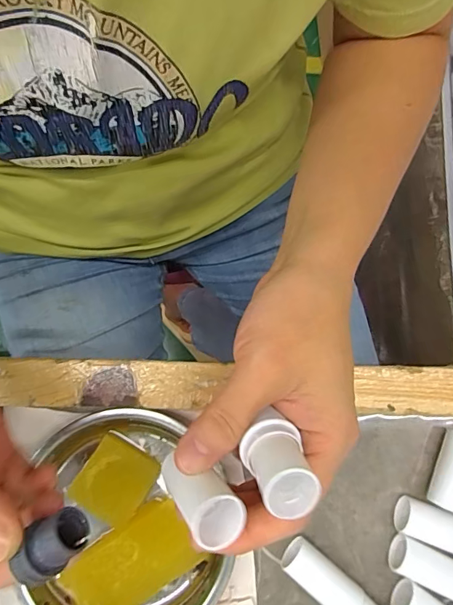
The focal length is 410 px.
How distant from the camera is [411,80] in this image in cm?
25.4

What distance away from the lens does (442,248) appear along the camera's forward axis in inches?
19.18

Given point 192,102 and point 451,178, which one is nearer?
point 192,102

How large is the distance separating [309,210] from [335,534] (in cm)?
20.0

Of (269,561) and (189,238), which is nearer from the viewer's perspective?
(269,561)

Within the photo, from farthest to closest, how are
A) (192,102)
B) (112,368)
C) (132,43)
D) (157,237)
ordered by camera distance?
1. (157,237)
2. (112,368)
3. (192,102)
4. (132,43)

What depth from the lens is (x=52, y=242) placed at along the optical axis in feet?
1.170

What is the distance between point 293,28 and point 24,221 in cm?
25.6

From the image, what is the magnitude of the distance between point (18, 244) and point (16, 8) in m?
0.219

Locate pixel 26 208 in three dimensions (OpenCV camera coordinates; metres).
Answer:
(-0.163, -0.076, 0.337)

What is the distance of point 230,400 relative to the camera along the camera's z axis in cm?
17.3

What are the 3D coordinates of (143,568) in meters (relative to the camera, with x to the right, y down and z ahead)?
(-0.048, 0.155, 0.247)

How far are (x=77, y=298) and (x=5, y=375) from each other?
0.444 ft

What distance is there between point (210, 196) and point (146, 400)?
0.181 m

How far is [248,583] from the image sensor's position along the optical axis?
0.258 metres

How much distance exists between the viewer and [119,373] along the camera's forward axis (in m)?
0.256

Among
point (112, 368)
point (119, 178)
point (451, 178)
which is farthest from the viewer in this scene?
point (451, 178)

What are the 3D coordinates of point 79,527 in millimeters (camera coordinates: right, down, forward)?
(-59, 90, 169)

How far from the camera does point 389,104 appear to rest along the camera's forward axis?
245 mm

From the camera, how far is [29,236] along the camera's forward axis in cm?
35.8

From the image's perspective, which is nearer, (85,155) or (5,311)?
(85,155)

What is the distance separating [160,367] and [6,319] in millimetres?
221

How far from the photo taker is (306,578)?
24.3cm
